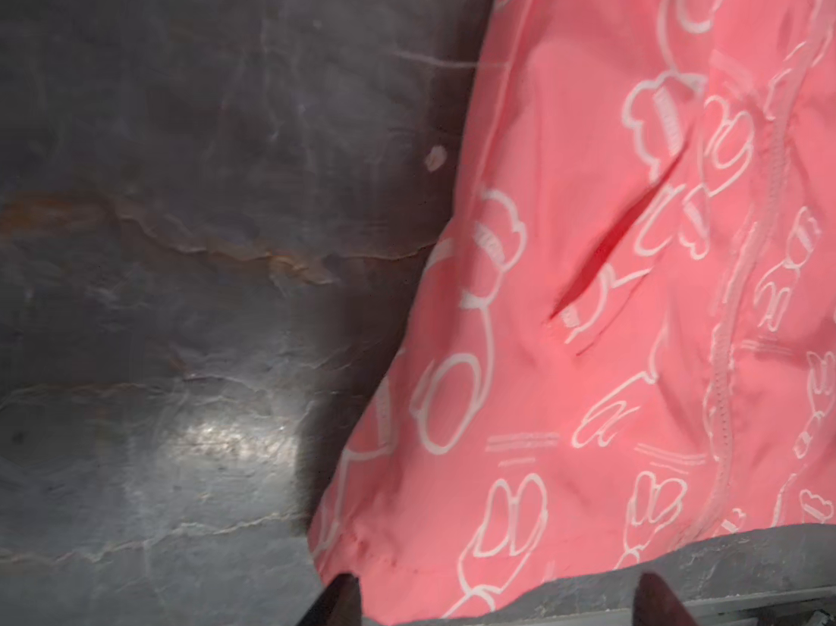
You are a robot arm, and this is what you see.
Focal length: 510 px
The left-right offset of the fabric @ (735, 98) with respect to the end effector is 10.8 centimeters right.
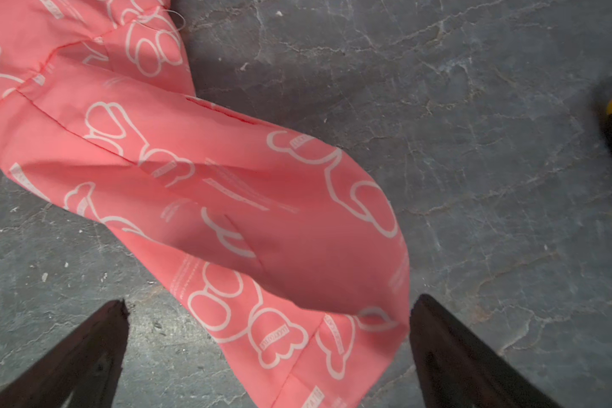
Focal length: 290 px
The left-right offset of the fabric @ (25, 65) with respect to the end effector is 15.2 centimeters left.
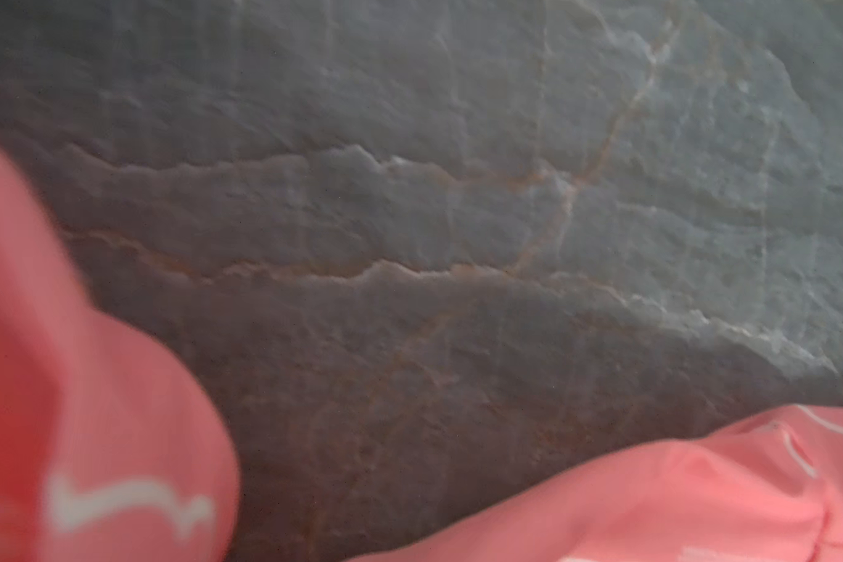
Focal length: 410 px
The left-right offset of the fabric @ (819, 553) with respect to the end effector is 8.7 centimeters right.
